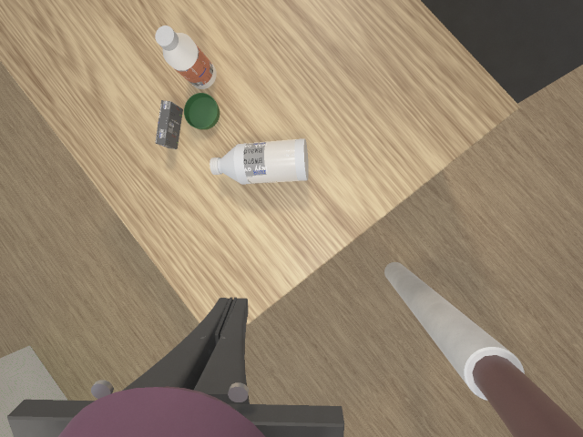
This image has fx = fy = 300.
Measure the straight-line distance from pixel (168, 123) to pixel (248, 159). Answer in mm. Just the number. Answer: 175
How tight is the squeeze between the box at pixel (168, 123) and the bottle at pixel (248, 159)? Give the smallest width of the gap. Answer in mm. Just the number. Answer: 91
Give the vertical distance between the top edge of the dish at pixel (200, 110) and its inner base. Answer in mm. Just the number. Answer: 14
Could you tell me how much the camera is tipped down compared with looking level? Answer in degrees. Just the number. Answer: 81
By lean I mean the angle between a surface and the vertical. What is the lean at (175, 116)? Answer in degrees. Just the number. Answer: 0
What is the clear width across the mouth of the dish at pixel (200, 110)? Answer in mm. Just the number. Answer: 63
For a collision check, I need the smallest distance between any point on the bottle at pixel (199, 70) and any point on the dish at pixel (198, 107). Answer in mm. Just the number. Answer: 14
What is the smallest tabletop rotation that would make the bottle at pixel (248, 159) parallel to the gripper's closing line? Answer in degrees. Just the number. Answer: 3
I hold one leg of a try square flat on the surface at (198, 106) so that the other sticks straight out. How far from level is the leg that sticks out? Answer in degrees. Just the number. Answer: 89
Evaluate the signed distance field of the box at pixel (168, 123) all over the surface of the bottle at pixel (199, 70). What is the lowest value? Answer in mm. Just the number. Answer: 47
